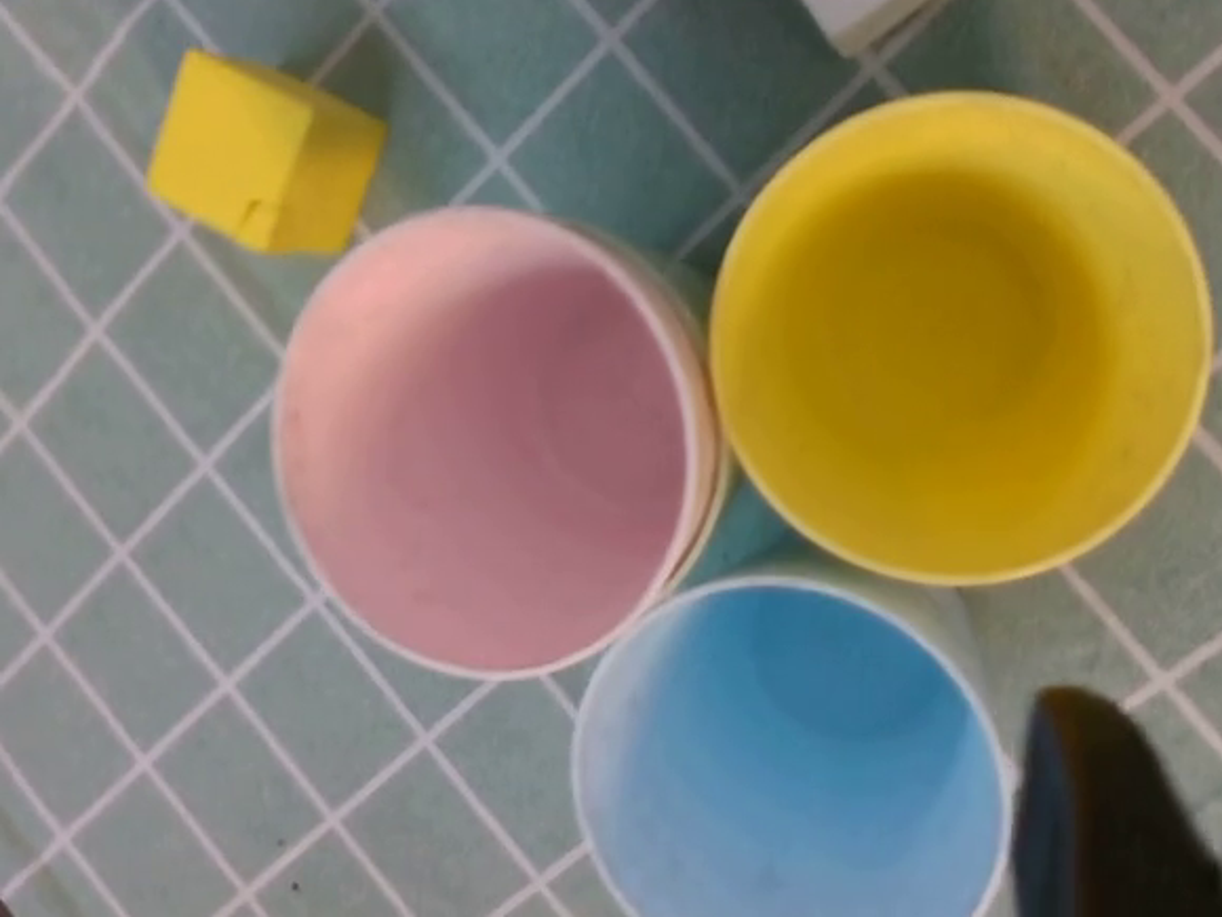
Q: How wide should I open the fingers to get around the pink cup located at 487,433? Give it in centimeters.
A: Somewhere near 7.6 cm.
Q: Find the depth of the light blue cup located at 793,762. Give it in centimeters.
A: 28.4 cm from the camera.
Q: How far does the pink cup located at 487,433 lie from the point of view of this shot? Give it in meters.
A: About 0.272 m.
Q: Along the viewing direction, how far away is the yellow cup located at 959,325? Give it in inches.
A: The yellow cup located at 959,325 sits about 11.0 in away.
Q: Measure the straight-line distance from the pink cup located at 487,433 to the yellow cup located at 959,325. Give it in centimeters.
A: The distance is about 10.6 cm.
